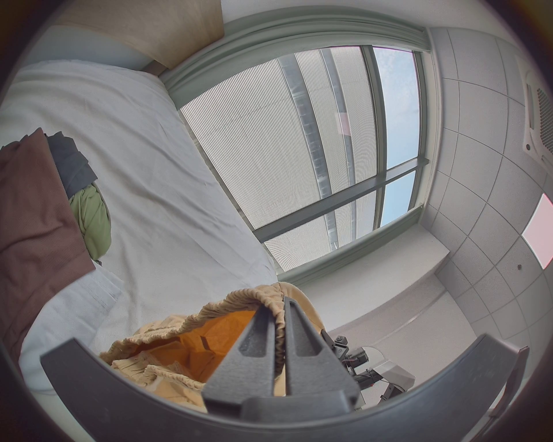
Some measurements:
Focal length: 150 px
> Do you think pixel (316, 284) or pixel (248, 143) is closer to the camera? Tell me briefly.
Looks like pixel (248, 143).
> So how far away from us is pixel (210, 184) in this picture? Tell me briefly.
Its depth is about 0.90 m.
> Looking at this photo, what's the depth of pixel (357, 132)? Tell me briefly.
I'd say 1.22 m.
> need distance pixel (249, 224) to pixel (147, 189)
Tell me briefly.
Around 1.22 m, point to point.
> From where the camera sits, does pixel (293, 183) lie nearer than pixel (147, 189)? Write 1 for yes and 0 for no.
0
